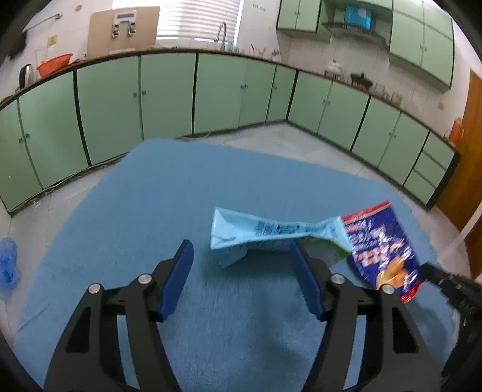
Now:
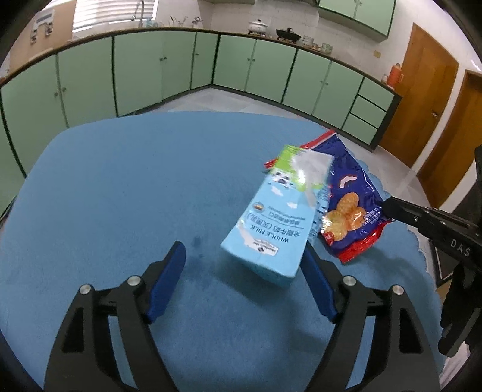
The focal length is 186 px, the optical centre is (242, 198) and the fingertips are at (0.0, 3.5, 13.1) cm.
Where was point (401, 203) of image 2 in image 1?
[433, 268]
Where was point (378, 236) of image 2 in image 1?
[413, 294]
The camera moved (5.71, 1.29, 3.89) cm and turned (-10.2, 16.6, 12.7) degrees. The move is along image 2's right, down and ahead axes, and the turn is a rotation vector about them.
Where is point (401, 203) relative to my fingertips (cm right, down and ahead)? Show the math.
In image 1: (433, 268)
Lens distortion: too large to triangulate
Depth ≈ 12.6 cm
Right of the camera ≈ 14.8 cm
Down from the camera ≈ 0.6 cm
Offset = (right, down, depth) - fingertips = (14.8, 0.6, 12.6) - (0.0, 3.5, 13.1) = (14.8, -2.9, -0.5) cm
Between the fingers? no
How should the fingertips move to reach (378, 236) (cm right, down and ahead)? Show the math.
In image 1: (413, 294)
Lens distortion: too large to triangulate
Depth ≈ 13.9 cm
Right of the camera ≈ 12.8 cm
Down from the camera ≈ 3.7 cm
Offset = (right, down, depth) - fingertips = (12.8, 3.7, 13.9) - (0.0, 3.5, 13.1) = (12.8, 0.2, 0.8) cm
Between the fingers? no
